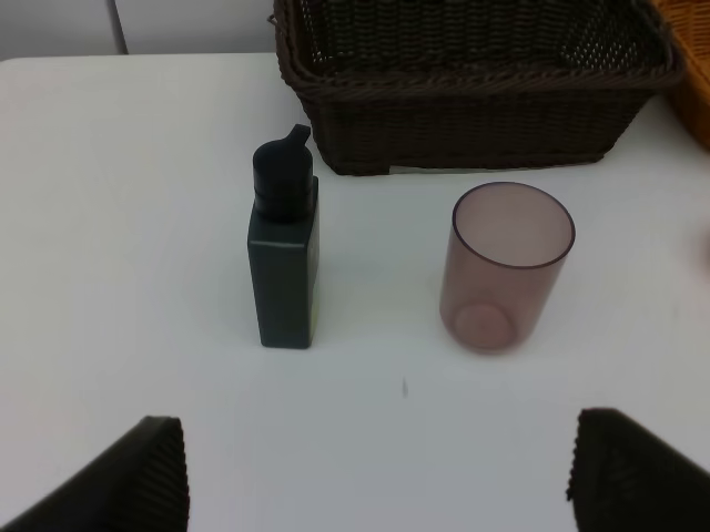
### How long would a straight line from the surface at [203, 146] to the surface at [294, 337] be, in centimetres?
22.1 cm

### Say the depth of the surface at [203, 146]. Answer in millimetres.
570 mm

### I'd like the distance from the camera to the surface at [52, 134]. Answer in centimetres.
57.5 cm

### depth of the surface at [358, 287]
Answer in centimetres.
47.5 cm

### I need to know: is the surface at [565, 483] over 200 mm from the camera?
yes

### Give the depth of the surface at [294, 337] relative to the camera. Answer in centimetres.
42.9 cm

